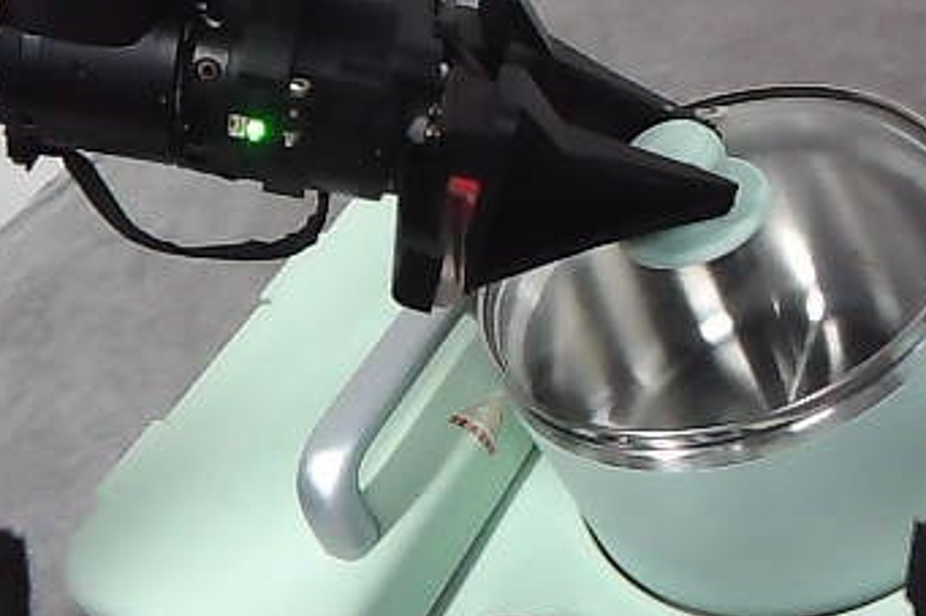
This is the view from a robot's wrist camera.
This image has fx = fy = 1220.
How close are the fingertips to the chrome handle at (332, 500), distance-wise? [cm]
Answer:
30.9
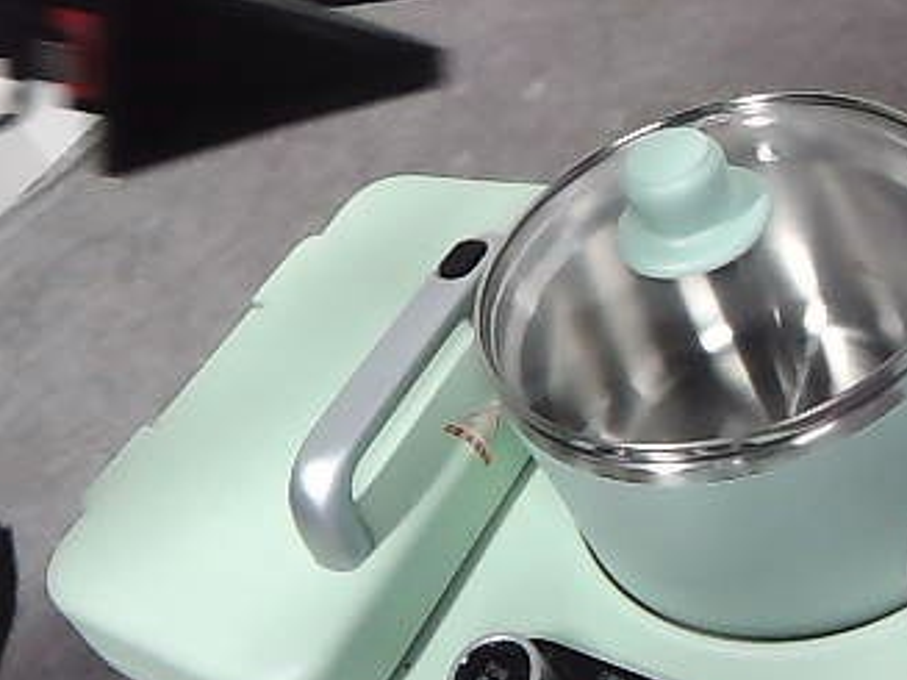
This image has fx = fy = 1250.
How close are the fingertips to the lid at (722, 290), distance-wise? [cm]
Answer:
26.1
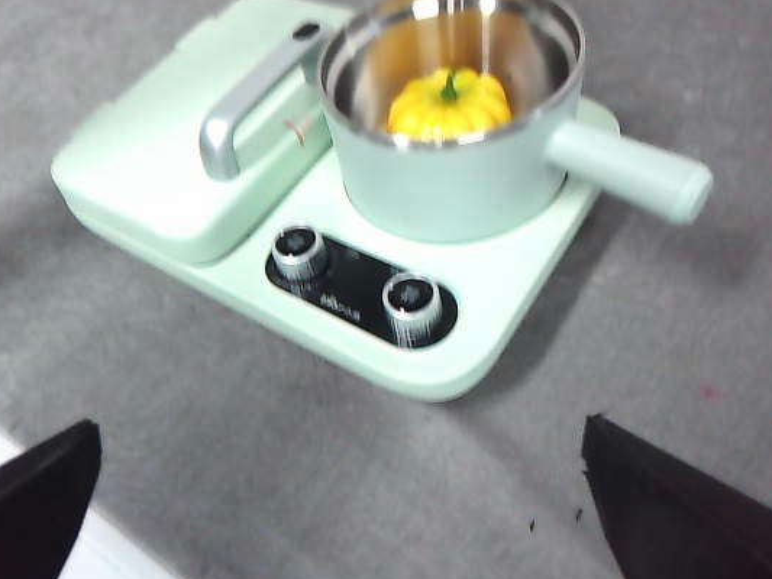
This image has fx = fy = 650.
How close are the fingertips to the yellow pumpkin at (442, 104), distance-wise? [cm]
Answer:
33.3
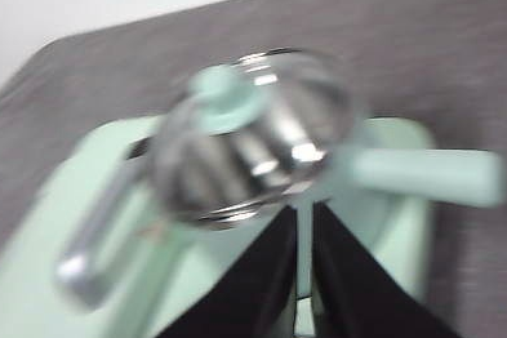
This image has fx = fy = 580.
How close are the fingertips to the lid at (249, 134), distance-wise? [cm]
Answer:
25.2
